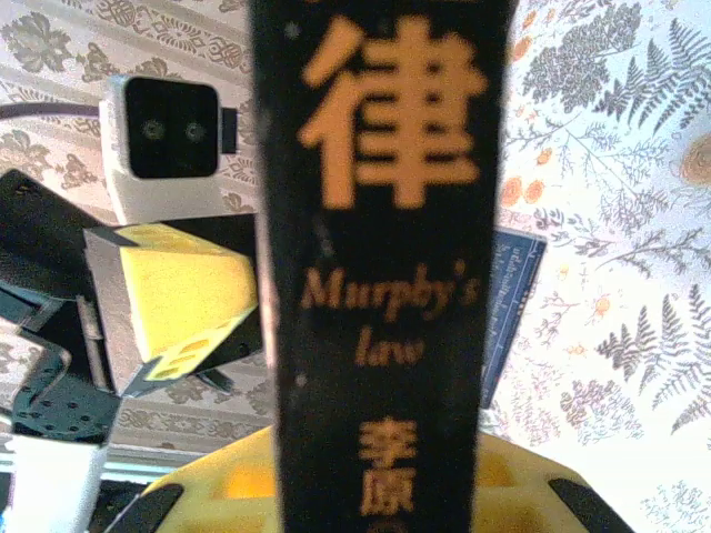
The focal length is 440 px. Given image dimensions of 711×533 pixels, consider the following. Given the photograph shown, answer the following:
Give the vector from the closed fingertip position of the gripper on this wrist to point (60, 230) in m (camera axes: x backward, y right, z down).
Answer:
(-0.126, -0.153, -0.054)

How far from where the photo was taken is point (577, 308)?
38.0 centimetres

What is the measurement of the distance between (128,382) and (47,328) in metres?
0.15

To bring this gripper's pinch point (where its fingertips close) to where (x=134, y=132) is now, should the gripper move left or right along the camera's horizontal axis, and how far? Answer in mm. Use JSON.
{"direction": "left", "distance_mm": 94}

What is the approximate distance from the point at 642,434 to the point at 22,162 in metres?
0.72

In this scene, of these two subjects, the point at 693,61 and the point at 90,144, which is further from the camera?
the point at 90,144

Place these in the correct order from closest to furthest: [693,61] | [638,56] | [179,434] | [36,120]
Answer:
[693,61]
[638,56]
[36,120]
[179,434]

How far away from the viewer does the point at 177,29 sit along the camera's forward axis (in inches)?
21.83

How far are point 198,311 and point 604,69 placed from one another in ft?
1.50

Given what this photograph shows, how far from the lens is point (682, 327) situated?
0.29 metres

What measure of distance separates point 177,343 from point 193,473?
6.2cm

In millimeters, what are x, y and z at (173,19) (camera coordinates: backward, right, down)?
(-550, -237, -317)

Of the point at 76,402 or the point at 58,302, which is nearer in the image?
the point at 58,302

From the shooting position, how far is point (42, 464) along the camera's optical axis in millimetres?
290

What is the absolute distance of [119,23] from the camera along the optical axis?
53.6 centimetres

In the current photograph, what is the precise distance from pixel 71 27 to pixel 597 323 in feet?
2.19

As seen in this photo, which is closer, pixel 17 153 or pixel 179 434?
pixel 17 153

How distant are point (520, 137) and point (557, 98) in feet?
0.19

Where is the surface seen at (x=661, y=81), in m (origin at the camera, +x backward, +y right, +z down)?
(-0.355, 0.251, -0.153)

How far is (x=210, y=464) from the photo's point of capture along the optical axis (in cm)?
6.8

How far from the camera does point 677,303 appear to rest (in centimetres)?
30.1

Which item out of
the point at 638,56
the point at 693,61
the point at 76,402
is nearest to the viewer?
the point at 76,402

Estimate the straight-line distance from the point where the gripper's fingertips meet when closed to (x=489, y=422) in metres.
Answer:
0.40

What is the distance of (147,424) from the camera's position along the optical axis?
65.8 centimetres

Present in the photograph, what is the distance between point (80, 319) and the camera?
25.5 cm

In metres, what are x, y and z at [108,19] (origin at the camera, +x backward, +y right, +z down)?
(-0.532, -0.311, -0.306)

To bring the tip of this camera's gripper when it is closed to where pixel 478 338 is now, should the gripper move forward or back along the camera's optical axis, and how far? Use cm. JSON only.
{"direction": "back", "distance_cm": 4.7}
